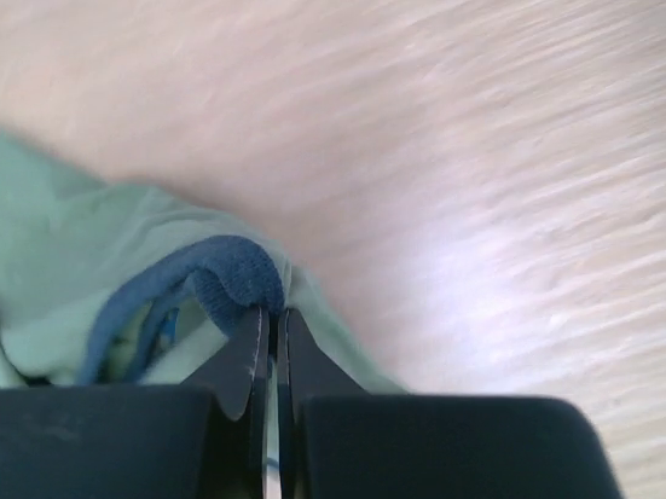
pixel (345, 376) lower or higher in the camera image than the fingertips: lower
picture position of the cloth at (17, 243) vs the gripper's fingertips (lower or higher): higher
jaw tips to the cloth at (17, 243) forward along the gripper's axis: 11.6 centimeters
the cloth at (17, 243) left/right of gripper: left
